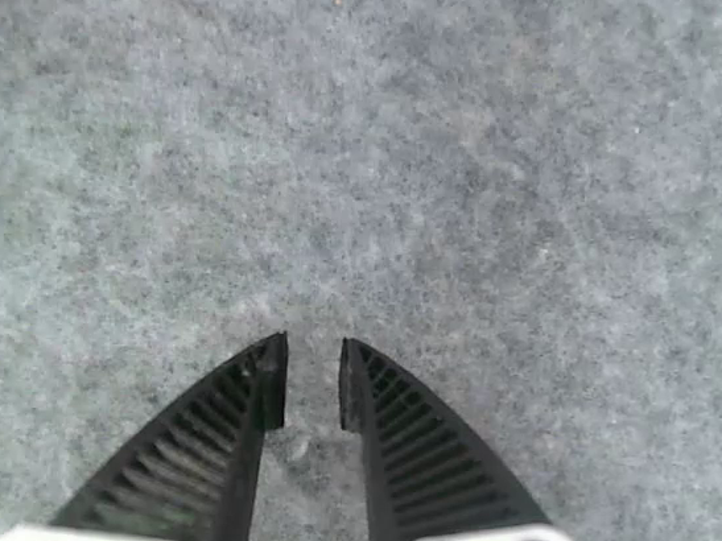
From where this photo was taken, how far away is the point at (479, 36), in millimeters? 149 millimeters.
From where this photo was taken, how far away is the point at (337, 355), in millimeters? 139 millimeters.
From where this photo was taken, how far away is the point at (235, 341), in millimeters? 136 millimeters.
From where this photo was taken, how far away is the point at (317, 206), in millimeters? 141 millimeters.
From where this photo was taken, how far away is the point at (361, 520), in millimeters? 137 millimeters.
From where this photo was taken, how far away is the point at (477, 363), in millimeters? 143 millimeters.
